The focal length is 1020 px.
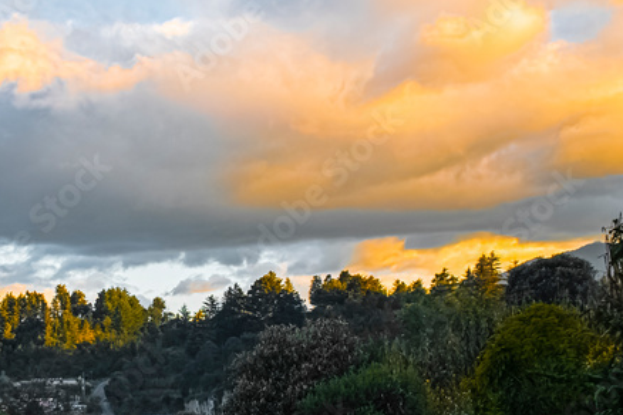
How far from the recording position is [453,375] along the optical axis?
25441mm

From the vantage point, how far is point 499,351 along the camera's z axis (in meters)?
14.2

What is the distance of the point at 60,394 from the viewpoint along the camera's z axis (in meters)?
70.7

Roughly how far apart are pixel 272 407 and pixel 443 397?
15.8 feet

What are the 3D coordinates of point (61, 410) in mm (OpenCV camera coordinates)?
(-17157, 14035, 68367)

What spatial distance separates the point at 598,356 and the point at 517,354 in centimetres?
103

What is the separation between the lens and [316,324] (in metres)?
27.4

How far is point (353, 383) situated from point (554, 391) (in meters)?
8.30

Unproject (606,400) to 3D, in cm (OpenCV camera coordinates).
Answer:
(294, 196, 1078)

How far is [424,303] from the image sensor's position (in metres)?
57.9

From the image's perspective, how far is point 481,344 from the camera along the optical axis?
25.3m

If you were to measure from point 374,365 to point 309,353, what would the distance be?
14.7ft

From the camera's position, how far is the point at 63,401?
70519 mm

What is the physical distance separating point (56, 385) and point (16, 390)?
9471 millimetres

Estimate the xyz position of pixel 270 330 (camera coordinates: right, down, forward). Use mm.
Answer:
(-1117, 3367, 27848)

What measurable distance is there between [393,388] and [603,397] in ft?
33.0

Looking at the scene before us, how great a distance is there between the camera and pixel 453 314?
38894 mm

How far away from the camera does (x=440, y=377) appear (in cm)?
2677
